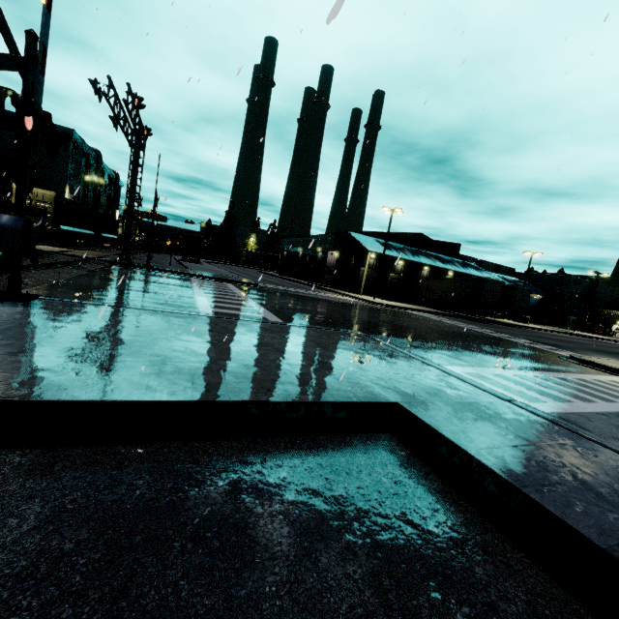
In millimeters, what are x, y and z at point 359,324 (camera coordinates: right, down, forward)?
(2266, 682, 14078)

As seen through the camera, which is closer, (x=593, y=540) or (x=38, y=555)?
(x=38, y=555)

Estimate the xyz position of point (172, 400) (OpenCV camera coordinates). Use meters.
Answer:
(-1.50, 1.00, 3.40)

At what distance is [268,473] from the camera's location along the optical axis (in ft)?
10.5

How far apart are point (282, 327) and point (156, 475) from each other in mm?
5935

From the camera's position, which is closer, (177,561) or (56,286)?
(177,561)

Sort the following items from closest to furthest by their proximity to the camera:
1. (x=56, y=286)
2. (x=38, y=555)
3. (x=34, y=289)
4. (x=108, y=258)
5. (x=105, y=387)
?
(x=38, y=555)
(x=105, y=387)
(x=34, y=289)
(x=56, y=286)
(x=108, y=258)

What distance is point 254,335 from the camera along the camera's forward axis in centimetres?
716

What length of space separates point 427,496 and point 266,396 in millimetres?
2128

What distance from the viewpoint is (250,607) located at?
193cm

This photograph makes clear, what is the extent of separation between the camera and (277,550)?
7.72 feet

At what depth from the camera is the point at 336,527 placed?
2.68m

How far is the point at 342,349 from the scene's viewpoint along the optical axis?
7.33 meters

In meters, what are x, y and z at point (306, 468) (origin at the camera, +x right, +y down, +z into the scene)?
(-0.04, 1.75, 3.40)

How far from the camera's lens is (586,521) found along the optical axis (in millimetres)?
2631

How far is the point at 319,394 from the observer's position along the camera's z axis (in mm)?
4352

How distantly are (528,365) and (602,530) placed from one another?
1069 centimetres

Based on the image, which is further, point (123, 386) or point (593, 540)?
point (123, 386)

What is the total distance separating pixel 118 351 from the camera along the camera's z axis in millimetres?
4559

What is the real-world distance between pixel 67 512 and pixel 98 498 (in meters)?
0.21

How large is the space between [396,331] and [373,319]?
9.93ft

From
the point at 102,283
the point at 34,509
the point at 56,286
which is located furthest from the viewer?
the point at 102,283

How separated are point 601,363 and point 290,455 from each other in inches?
660
